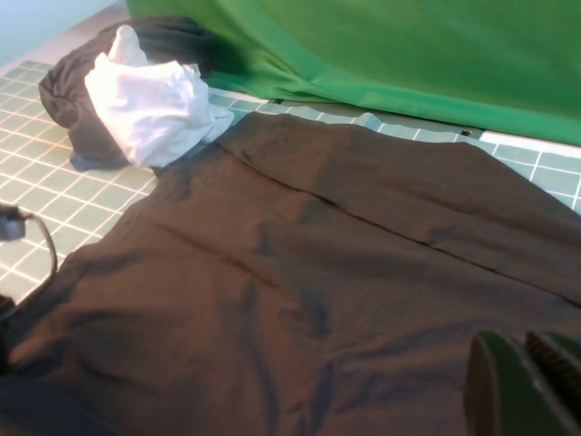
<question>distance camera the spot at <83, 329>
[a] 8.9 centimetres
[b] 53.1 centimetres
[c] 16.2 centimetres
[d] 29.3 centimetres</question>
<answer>b</answer>
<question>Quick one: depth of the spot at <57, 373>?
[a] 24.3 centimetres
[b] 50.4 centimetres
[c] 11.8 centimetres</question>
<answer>b</answer>
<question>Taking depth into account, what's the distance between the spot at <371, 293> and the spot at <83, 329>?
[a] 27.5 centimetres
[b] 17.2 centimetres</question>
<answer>a</answer>
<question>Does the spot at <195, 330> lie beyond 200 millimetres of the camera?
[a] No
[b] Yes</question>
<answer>b</answer>
